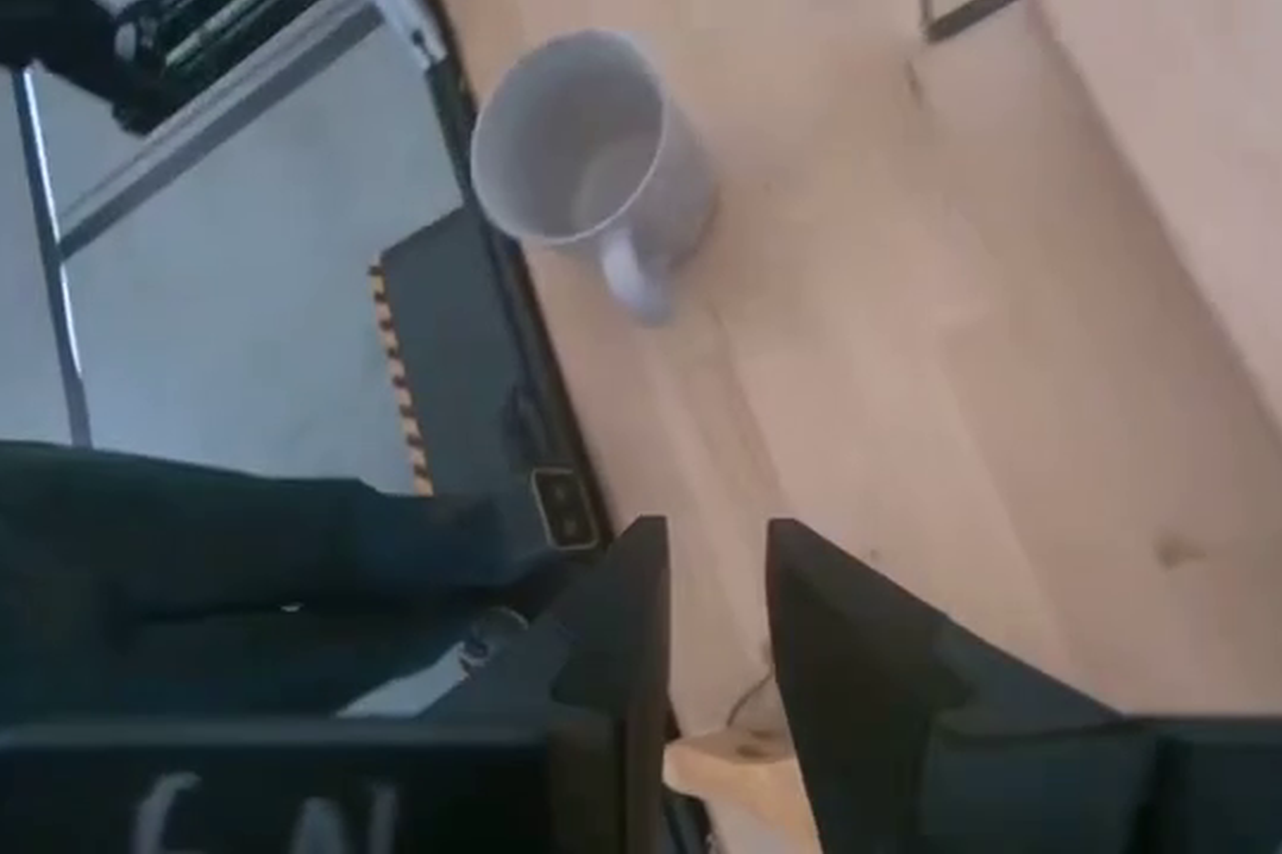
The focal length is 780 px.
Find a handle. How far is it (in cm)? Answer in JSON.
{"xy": [643, 291], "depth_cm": 34.9}
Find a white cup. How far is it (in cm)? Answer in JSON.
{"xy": [591, 162], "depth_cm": 44.4}
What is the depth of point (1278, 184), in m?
0.201
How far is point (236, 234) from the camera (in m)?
1.820
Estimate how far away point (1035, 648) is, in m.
0.343
